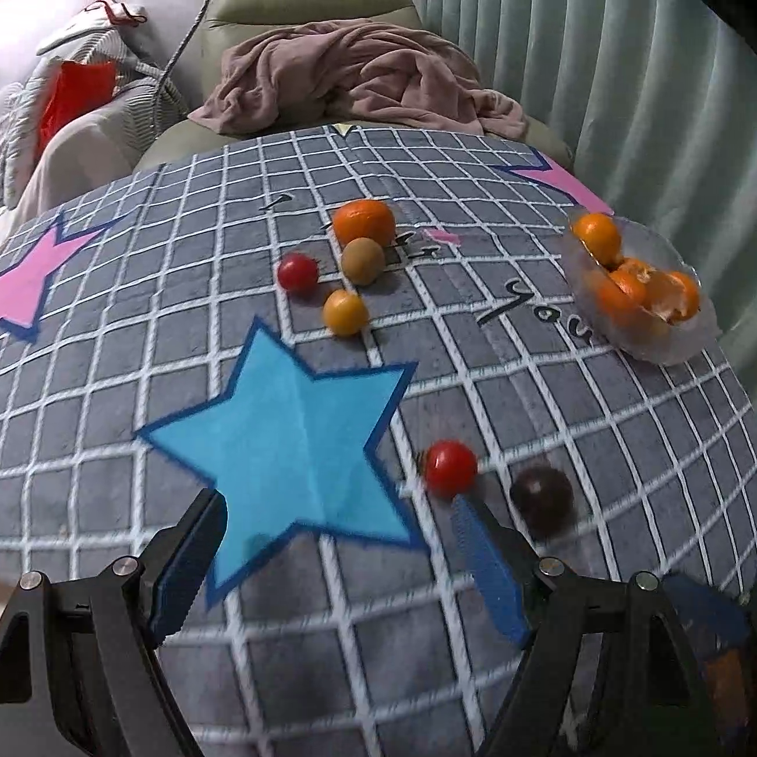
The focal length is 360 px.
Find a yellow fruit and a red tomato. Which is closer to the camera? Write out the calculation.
Yellow fruit: at (346, 312), depth ~ 16.6 cm
Red tomato: at (448, 469), depth ~ 12.5 cm
Compare the depths: 12.5 < 16.6
Answer: red tomato
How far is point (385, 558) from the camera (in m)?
0.124
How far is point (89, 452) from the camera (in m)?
0.146
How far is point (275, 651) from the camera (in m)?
0.105
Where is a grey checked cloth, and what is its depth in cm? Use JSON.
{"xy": [101, 407], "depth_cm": 15.9}
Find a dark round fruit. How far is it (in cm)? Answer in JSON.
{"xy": [540, 494], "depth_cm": 11.4}
